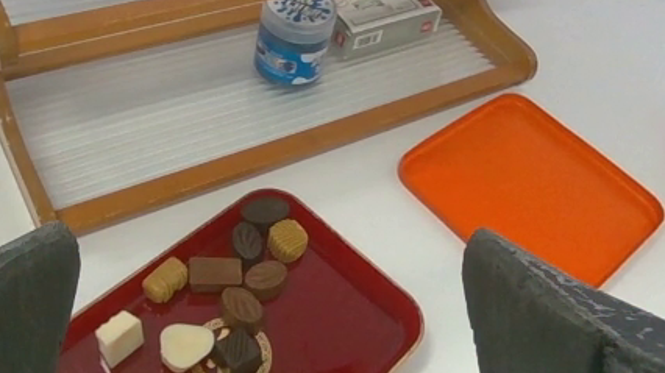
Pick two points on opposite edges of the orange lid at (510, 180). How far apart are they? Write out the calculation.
True size ≈ 18.9 cm
Endpoints: (444, 128), (620, 265)
Apparent size = √((620 - 444)² + (265 - 128)²) = 223 px
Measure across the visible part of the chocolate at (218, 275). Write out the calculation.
True size ≈ 3.6 cm
Endpoints: (189, 275), (241, 275)
Apparent size = 241 - 189 = 52 px
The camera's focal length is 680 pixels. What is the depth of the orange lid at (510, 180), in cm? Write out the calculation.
Depth = focal length × true size / apparent size = 680 × 18.9 / 223 = 57.6 cm
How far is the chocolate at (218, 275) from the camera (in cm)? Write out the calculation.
Depth = focal length × true size / apparent size = 680 × 3.6 / 52 = 47.1 cm
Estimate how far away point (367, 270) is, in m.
0.499
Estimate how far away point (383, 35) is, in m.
0.656
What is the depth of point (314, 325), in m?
0.476
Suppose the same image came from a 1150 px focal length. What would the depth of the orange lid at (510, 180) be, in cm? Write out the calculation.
Depth = focal length × true size / apparent size = 1150 × 18.9 / 223 = 97.5 cm
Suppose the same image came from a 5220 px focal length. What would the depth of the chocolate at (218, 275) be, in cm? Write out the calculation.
Depth = focal length × true size / apparent size = 5220 × 3.6 / 52 = 361.4 cm
